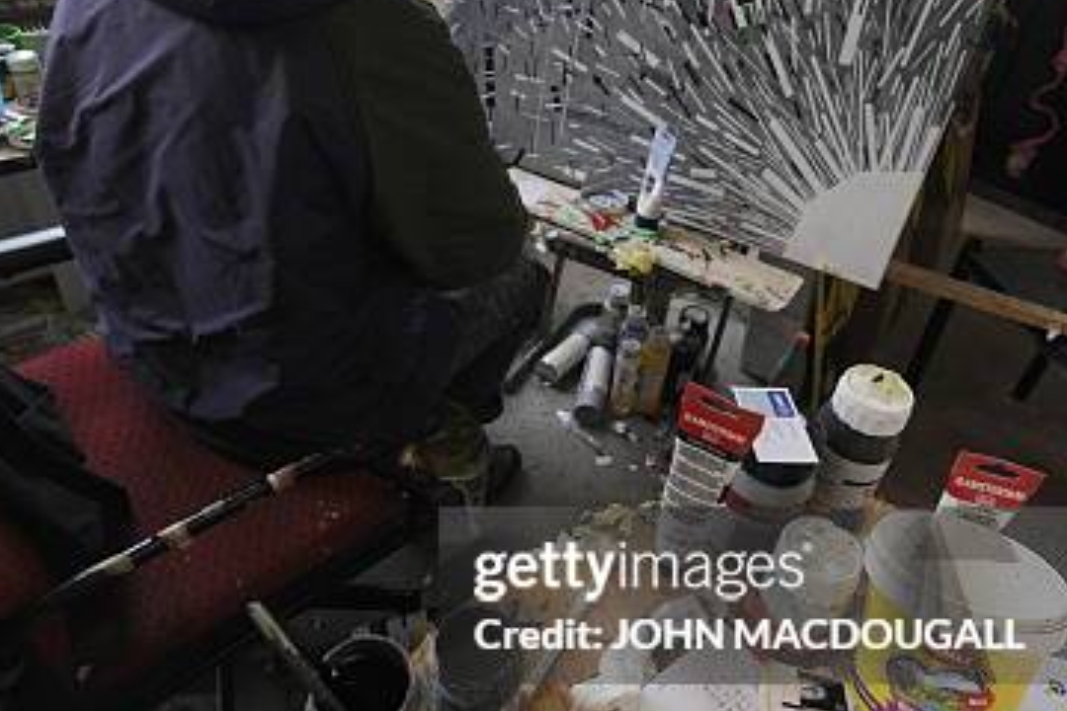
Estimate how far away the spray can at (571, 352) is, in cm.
182.2
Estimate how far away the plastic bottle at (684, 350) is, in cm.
170.9
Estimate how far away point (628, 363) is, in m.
1.662
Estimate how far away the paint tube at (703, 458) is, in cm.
80.6
